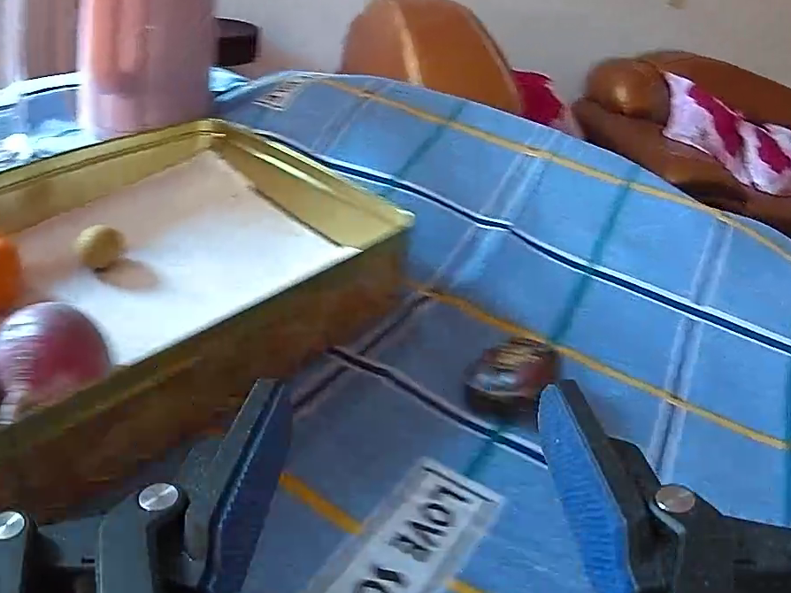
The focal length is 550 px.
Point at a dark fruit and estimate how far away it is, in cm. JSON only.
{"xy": [510, 365], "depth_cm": 24.1}
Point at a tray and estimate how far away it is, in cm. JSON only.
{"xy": [310, 288], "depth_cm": 22.7}
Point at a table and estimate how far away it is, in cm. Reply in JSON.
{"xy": [717, 314], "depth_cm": 31.2}
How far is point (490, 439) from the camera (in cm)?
23.0
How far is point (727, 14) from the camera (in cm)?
245.4
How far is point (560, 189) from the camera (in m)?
0.385
